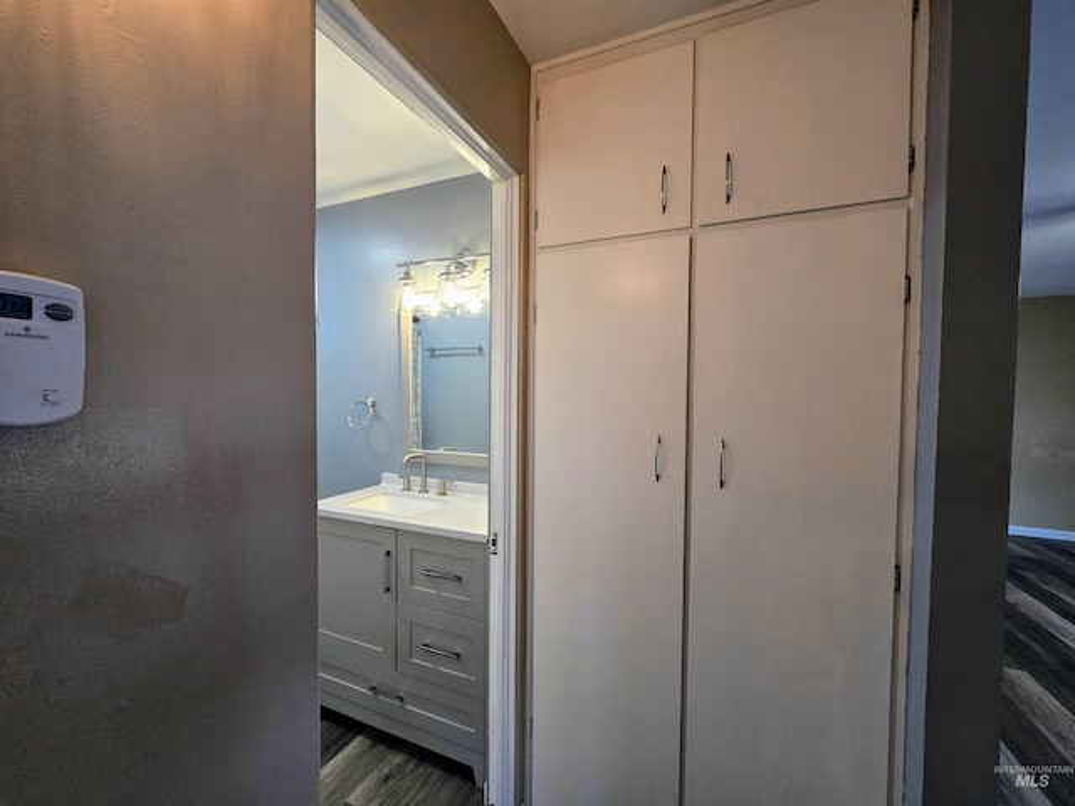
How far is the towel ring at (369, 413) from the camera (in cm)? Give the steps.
Edge pixels: (368, 396), (356, 430)
Real span: about 19.6 cm
Apparent span = sqrt((368 - 356)^2 + (430 - 396)^2) = 36 px
Focal length: about 460 px
Distance from the camera = focal length * real span / apparent span = 460 * 19.6 / 36 = 250.4 cm
